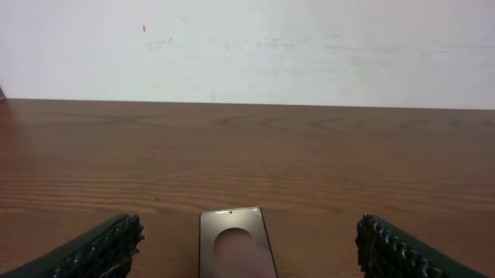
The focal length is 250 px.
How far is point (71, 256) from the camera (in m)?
0.06
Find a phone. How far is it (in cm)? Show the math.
Position in the image: (236, 255)
Edge pixels: (199, 242), (268, 242)
Span in the image = 268 - 199 = 69 px
Real span ≈ 7.6 cm
Distance = focal length × real span / span in the image = 250 × 7.6 / 69 = 27.5 cm
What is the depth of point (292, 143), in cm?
46.1
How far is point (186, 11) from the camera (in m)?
0.53
